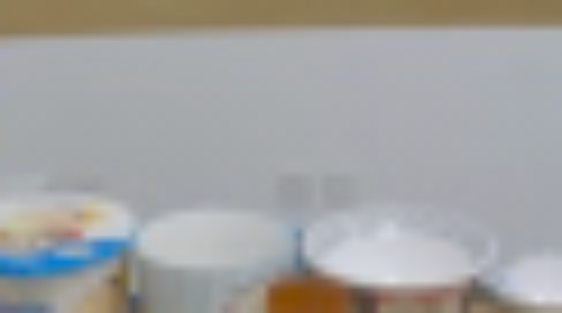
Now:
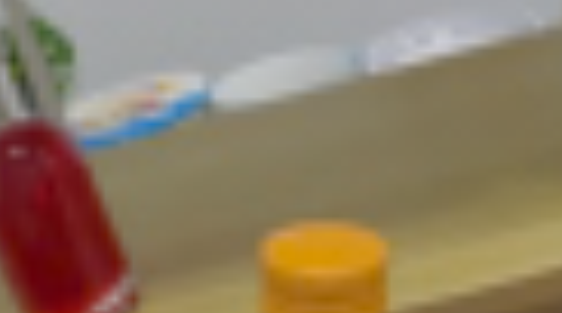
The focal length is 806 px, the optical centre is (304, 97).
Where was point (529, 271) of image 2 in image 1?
out of view
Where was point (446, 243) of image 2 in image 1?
out of view
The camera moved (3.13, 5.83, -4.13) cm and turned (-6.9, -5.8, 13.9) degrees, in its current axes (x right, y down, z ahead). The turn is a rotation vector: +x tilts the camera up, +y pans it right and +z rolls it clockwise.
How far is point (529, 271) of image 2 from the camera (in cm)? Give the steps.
In image 1: out of view, so can't triangulate
Depth by eye ≈ 20.8 cm
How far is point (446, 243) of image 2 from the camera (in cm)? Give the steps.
In image 1: out of view, so can't triangulate
Depth by eye ≈ 23.5 cm
